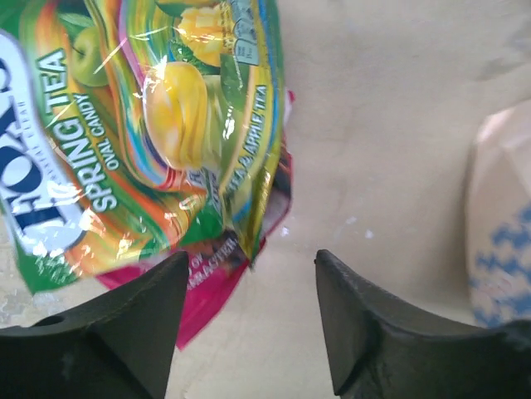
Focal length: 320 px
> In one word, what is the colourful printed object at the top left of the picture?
Packet
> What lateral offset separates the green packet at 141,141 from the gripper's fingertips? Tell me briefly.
Something like 4.9 cm to the left.
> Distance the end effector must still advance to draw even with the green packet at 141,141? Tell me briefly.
3.7 cm.
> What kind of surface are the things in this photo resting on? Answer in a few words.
A plain, pale beige-grey surface
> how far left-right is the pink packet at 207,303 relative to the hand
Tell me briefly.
Close to 2.9 cm to the left.
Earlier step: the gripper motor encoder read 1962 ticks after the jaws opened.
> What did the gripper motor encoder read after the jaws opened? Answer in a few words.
1962 ticks
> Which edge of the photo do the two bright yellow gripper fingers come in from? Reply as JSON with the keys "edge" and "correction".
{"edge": "bottom", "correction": "The gripper fingers are black, not bright yellow."}
